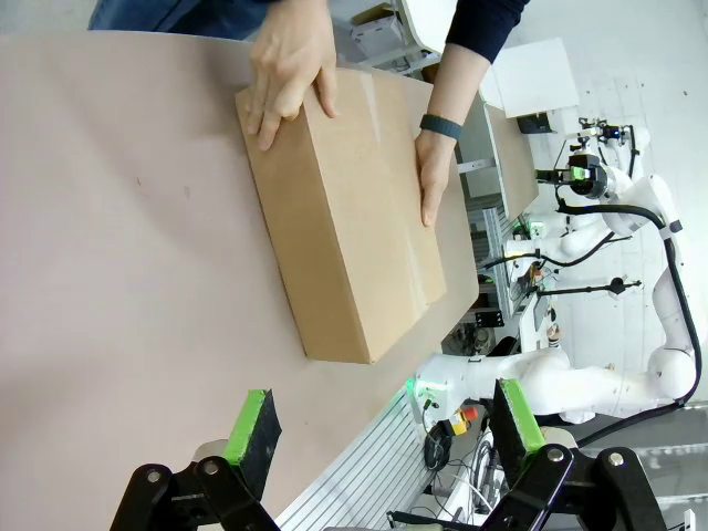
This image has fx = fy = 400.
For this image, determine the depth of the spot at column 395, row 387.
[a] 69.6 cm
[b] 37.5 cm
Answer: a
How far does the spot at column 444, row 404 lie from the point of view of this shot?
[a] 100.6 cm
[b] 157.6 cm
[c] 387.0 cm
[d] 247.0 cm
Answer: a
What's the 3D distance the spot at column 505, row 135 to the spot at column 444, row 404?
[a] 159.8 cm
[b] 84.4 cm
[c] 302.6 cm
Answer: a
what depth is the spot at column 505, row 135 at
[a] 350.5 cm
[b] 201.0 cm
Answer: b
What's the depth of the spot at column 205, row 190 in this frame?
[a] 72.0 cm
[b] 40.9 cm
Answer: b
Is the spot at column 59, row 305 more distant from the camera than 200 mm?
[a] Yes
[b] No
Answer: a
